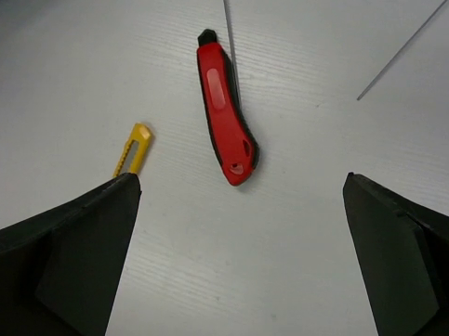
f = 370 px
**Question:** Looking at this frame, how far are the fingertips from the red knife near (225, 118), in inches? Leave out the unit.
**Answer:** 7.6

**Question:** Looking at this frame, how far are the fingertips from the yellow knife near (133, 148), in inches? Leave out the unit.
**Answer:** 9.8

